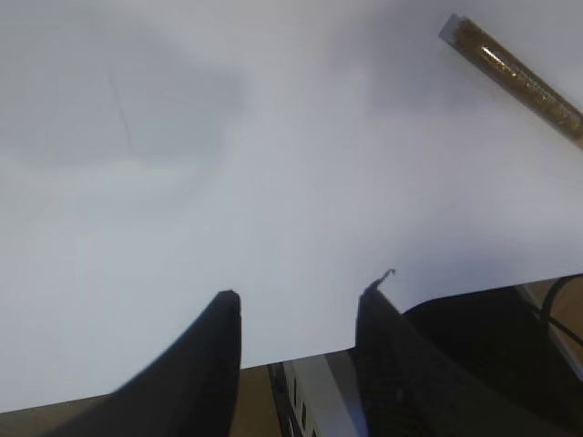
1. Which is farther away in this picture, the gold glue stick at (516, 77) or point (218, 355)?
The gold glue stick at (516, 77)
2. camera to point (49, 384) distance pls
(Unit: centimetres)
27.0 cm
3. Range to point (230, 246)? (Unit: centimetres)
26.1 cm
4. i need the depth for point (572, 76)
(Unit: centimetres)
25.9 cm
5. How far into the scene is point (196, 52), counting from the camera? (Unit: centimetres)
23.1 cm
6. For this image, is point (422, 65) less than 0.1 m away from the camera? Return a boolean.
False
